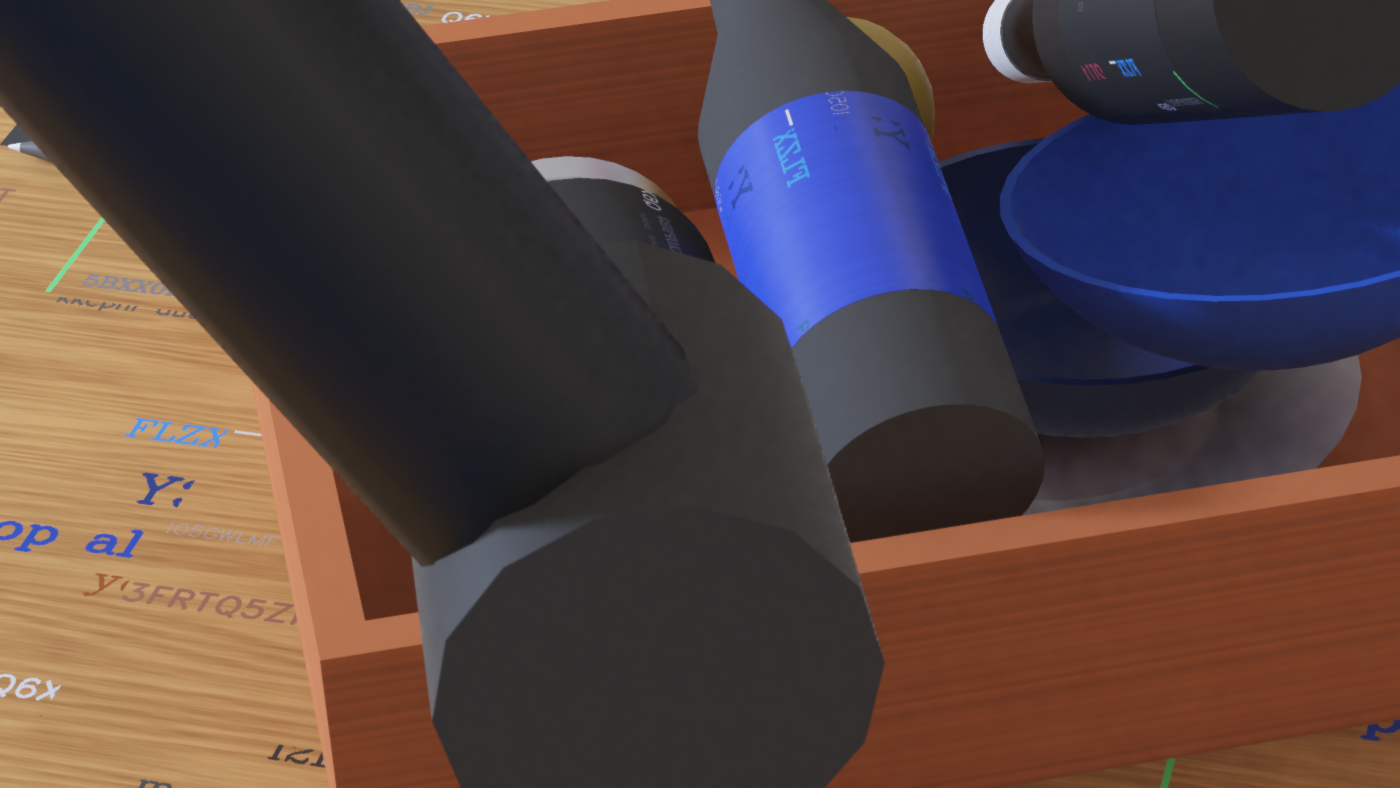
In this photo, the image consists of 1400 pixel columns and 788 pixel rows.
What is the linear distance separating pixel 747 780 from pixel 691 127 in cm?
48.2

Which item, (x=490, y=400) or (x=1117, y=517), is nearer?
(x=490, y=400)

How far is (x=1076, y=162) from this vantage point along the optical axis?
103.4cm

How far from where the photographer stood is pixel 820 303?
0.915m

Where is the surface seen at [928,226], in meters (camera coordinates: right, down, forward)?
(0.058, -0.043, 0.932)

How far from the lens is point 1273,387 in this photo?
3.407ft

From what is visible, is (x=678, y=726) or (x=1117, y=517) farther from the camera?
(x=1117, y=517)

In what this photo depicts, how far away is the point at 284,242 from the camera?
613 millimetres

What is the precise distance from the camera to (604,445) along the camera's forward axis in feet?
2.139

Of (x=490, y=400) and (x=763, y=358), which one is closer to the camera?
(x=490, y=400)

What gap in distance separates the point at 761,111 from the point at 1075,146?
0.376 feet

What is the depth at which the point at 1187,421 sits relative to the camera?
3.403 feet

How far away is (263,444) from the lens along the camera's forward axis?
1058mm

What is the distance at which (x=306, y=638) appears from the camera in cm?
93.1

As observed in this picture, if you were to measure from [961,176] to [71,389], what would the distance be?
0.273 m

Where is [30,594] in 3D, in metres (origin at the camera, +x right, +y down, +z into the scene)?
(-0.184, 0.055, 1.005)

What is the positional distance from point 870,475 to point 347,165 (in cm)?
31.0
